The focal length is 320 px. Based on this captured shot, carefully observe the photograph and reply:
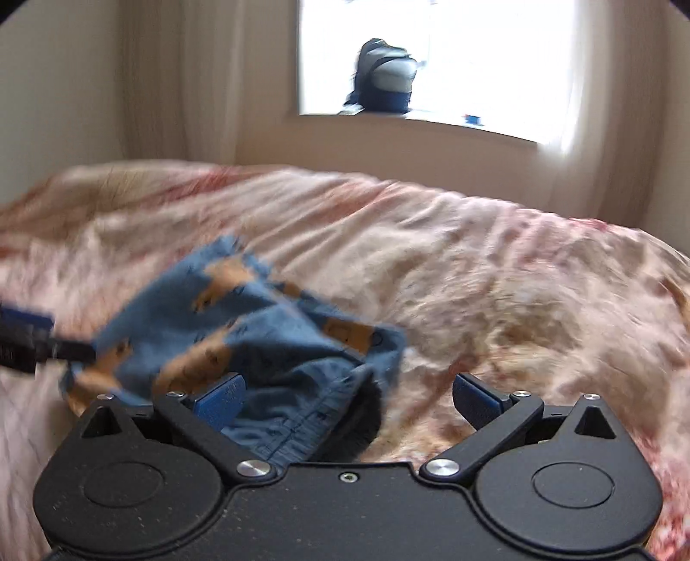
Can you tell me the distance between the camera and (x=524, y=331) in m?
0.239

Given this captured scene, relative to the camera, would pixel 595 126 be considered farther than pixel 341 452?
Yes

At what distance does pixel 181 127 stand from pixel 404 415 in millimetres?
2069

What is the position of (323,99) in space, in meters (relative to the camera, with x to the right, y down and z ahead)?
(-0.153, -1.125, 1.584)

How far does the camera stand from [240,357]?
179mm

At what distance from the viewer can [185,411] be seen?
7.3cm

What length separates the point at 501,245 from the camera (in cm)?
33.2

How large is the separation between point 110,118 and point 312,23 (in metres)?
1.443

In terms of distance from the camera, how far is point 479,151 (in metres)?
1.315

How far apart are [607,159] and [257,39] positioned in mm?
1802

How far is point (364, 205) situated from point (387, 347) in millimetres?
227

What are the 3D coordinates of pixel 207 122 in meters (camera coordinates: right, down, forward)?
(-0.791, -0.968, 1.473)

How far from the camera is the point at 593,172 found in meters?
1.041

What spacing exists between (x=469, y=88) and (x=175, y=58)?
1800mm

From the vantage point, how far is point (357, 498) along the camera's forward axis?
5.0cm

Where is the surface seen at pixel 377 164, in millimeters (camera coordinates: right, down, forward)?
(131, -660, 1512)

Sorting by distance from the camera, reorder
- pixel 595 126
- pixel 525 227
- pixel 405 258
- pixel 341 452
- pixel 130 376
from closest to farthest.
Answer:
pixel 341 452 < pixel 130 376 < pixel 405 258 < pixel 525 227 < pixel 595 126

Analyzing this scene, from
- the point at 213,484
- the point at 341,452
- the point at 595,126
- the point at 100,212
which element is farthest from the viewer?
the point at 595,126

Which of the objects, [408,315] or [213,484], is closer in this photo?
[213,484]

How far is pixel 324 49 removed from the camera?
1.417 meters

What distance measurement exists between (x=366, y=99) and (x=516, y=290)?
1555mm

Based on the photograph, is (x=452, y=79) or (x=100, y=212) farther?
(x=452, y=79)

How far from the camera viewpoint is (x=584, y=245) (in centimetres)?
31.6
